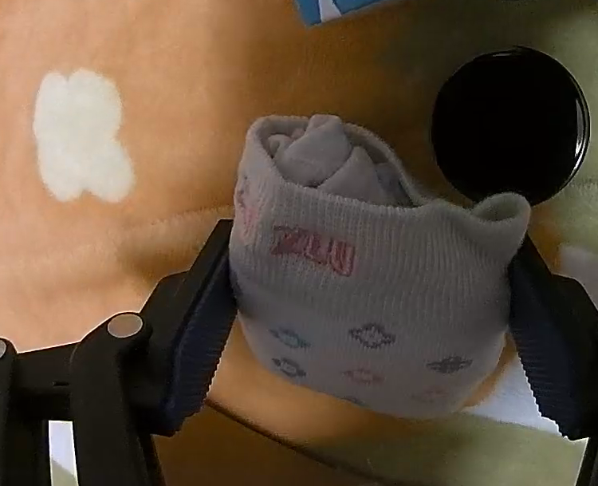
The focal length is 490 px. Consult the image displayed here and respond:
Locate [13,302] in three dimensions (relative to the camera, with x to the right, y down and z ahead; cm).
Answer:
(-11.3, 3.1, 17.3)

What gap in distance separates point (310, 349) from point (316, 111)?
5.6cm

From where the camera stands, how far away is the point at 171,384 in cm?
7.8

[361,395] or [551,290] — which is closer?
[551,290]

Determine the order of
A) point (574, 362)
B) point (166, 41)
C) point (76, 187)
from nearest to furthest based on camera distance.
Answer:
1. point (574, 362)
2. point (166, 41)
3. point (76, 187)

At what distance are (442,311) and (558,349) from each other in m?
0.026

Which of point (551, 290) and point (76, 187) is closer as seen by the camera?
point (551, 290)

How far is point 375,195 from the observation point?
3.75 inches

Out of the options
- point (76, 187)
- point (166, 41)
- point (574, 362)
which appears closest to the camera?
point (574, 362)

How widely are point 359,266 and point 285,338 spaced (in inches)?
1.24

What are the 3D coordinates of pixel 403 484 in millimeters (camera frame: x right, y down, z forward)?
(31, 85, 153)

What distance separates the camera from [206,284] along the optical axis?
100 millimetres

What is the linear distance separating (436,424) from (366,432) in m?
0.021

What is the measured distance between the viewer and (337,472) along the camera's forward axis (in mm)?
155

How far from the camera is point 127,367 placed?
0.259ft

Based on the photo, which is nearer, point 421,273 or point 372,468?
point 421,273

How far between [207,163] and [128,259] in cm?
4.0

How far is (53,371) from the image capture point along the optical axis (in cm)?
7.9

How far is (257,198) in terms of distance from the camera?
0.095m

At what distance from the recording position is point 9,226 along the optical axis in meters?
0.160

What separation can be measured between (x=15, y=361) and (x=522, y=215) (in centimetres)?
10.1

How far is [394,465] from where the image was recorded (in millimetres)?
150

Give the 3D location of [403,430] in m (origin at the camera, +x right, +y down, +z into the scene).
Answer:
(0.029, 0.060, 0.144)
